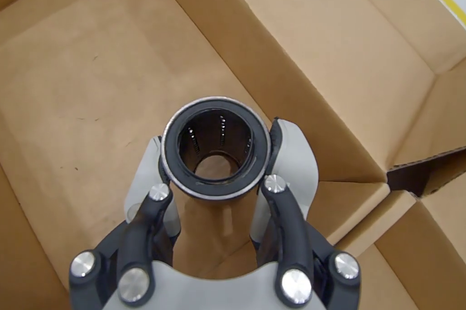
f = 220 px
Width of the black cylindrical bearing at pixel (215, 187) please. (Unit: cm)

roughly 5.2 cm

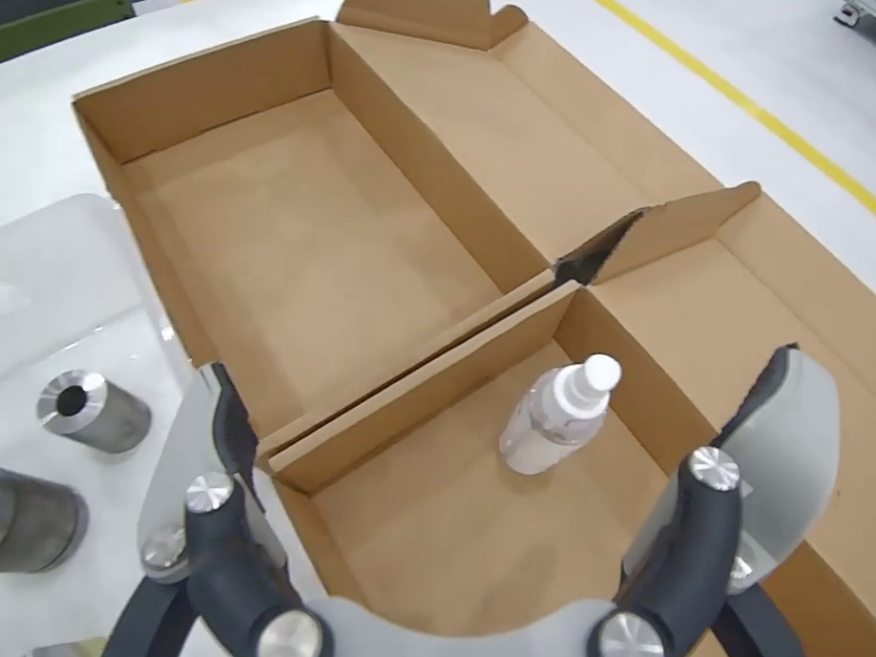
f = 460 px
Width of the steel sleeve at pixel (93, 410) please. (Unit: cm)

roughly 3.8 cm

